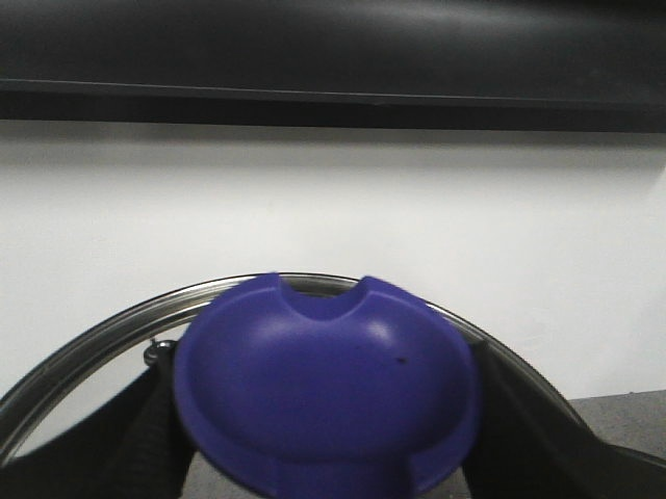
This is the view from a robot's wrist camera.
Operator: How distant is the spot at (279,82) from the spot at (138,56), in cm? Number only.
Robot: 8.1
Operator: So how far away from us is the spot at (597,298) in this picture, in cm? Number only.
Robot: 51.3
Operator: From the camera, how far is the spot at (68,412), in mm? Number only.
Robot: 72
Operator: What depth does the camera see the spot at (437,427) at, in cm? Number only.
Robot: 9.9
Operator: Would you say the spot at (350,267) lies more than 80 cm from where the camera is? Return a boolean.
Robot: False
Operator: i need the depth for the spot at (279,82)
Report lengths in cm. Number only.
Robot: 31.2
